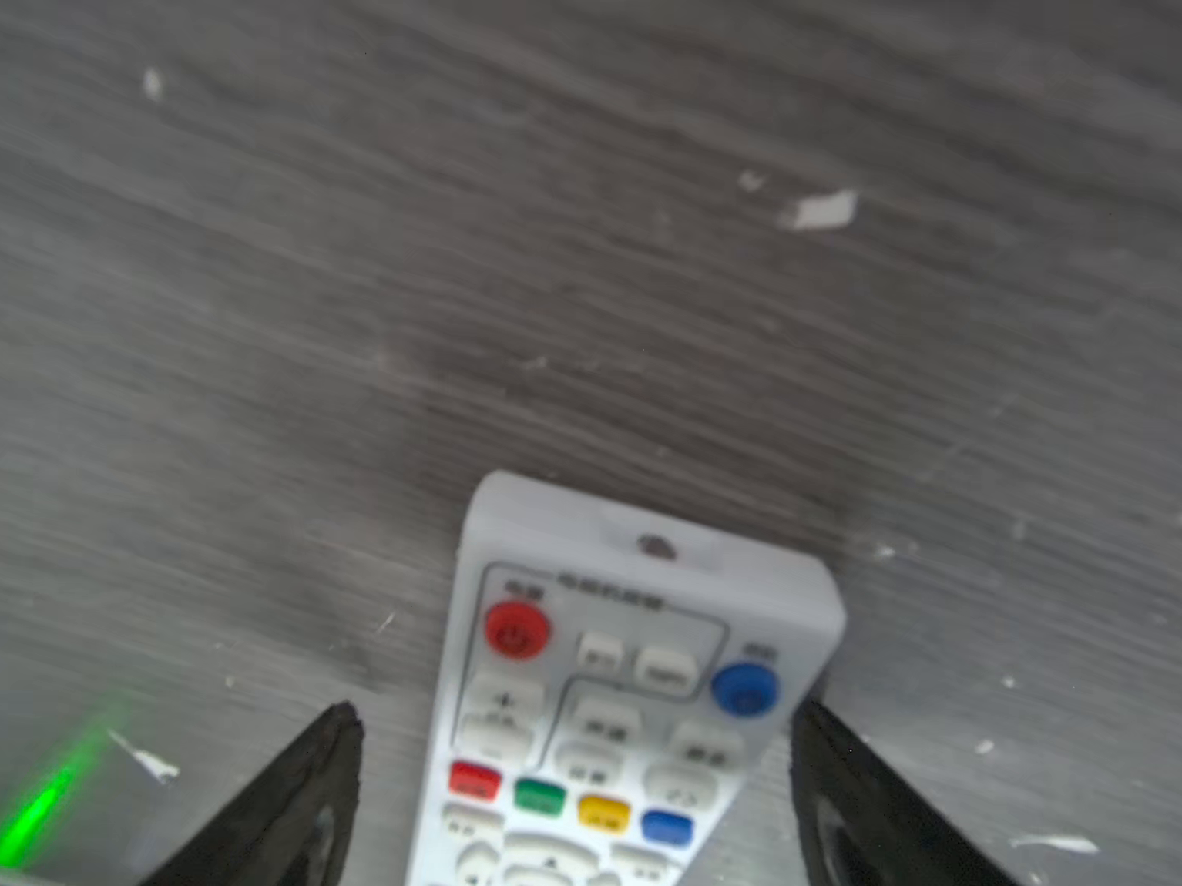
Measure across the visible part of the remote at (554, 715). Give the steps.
Physical span ≈ 4.7 cm
Endpoints: (436, 695), (762, 750)
Span in the image = √((762 - 436)² + (750 - 695)²) = 331 px
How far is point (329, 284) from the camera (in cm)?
6.3
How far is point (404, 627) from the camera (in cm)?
9.4
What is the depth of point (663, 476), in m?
0.073
